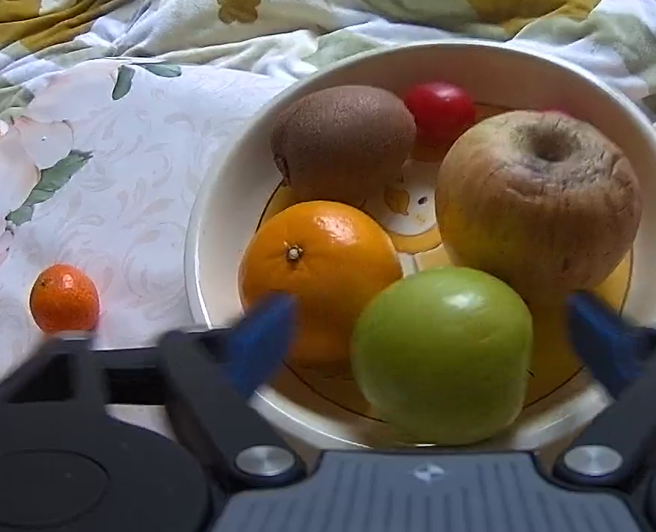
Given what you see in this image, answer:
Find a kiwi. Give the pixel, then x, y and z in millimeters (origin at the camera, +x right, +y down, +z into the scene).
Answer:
(345, 142), at (7, -51, 225)

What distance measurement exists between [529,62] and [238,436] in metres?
0.228

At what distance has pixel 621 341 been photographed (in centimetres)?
9.2

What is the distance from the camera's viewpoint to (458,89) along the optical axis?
24.0 cm

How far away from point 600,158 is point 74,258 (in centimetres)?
25.8

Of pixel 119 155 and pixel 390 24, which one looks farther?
pixel 390 24

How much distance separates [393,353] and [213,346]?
0.208 feet

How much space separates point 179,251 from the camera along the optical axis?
0.875ft

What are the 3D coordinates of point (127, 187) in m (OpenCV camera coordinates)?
(-0.115, -0.040, 0.300)

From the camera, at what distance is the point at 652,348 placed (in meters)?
0.087

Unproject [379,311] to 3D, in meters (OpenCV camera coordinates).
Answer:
(0.015, 0.013, 0.160)

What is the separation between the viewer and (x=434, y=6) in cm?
59.2

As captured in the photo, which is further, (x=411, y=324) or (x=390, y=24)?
(x=390, y=24)

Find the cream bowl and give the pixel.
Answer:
(210,246)

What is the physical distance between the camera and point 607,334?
0.316 feet

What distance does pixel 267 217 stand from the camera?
25.3 cm

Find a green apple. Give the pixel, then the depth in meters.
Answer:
(443, 355), 0.146 meters

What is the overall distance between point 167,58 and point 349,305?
24.36 inches

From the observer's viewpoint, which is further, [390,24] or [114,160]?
[390,24]

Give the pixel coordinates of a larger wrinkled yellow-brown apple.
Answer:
(543, 202)

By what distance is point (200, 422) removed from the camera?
7.3 centimetres

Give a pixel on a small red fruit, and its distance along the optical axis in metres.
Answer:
(440, 112), 0.238 metres
